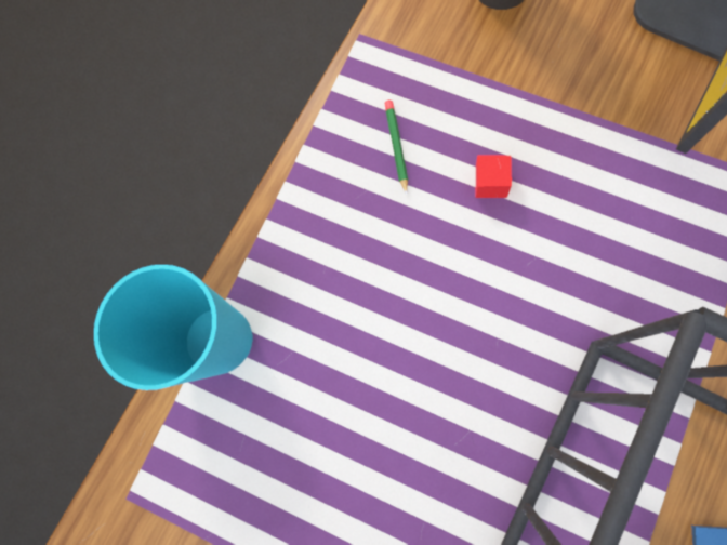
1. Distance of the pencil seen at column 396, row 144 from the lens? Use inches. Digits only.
19.7
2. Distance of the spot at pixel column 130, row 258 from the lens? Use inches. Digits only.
61.5
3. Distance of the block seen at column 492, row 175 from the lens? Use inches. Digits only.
18.1
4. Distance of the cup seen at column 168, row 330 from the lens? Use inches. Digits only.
18.4
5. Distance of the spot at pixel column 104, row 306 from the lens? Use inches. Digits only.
15.5
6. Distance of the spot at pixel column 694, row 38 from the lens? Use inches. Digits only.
19.0
